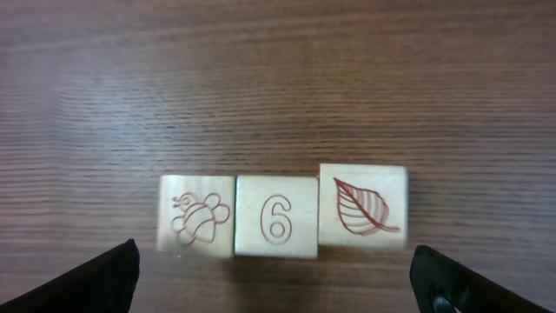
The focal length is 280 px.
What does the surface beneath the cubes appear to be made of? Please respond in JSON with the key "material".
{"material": "wood or a wood-effect material"}

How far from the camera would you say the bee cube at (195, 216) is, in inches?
4.2 inches.

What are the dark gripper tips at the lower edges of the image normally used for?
Grasping and holding objects

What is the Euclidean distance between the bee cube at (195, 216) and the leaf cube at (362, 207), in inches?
2.4 inches.

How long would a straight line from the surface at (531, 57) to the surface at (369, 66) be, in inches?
2.8 inches.

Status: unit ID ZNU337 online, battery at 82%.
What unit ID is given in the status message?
The unit ID given is ZNU337.

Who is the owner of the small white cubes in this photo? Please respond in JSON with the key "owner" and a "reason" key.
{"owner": null, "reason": "The photo does not show who owns the cubes, so this cannot be determined."}

